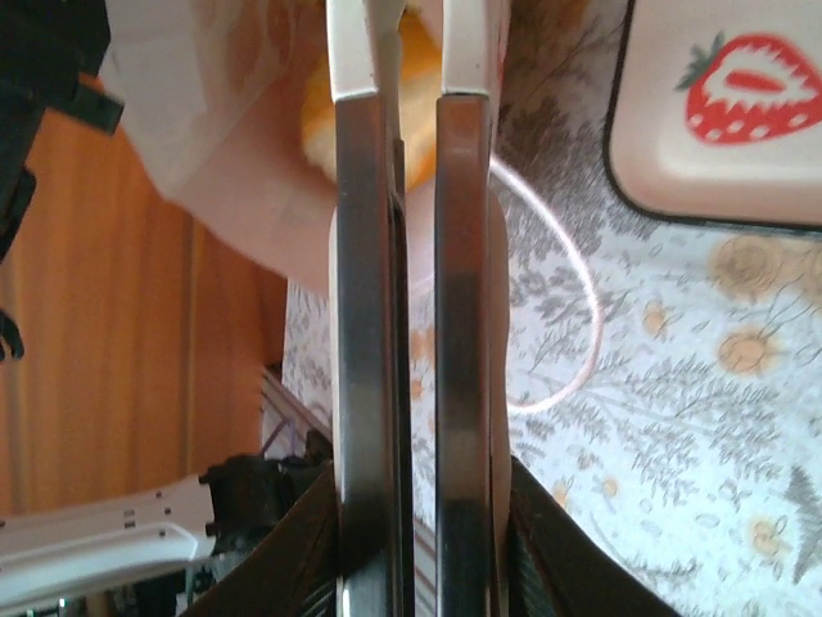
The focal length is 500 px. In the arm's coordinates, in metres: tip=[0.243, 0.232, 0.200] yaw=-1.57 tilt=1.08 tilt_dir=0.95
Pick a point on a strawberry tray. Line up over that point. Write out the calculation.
Strawberry tray: pixel (714, 140)
Going straight down, the gripper lands at: (820, 405)
Gap right in the picture ≈ -0.029 m
Gap up in the picture ≈ 0.119 m
Picture right, in the arm's axes = (cos(yaw), sin(yaw)) = (cos(-1.57), sin(-1.57)) = (0.001, -1.000)
Picture up, in the arm's axes = (-sin(yaw), cos(yaw)) = (1.000, 0.001)
Move = gap right · picture right + gap up · picture up = -0.029 · (0.001, -1.000) + 0.119 · (1.000, 0.001) = (0.119, 0.029) m
New position = tip + move = (0.243, 0.232) + (0.119, 0.029) = (0.362, 0.261) m
Length of the move = √(0.119² + 0.029²) = 0.122 m
Lined up to begin with (within 0.02 m)? 0.122 ≥ 0.02, so no
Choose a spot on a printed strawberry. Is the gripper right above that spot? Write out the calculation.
Printed strawberry: pixel (754, 89)
Going straight down, the gripper lands at: (820, 405)
Gap right in the picture ≈ -0.012 m
Gap up in the picture ≈ 0.136 m
Picture right, in the arm's axes = (cos(yaw), sin(yaw)) = (cos(-1.57), sin(-1.57)) = (0.001, -1.000)
Picture up, in the arm's axes = (-sin(yaw), cos(yaw)) = (1.000, 0.001)
Move = gap right · picture right + gap up · picture up = -0.012 · (0.001, -1.000) + 0.136 · (1.000, 0.001) = (0.136, 0.012) m
New position = tip + move = (0.243, 0.232) + (0.136, 0.012) = (0.379, 0.244) m
Length of the move = √(0.136² + 0.012²) = 0.137 m
Lined up (within 0.02 m)? 0.137 ≥ 0.02, so no
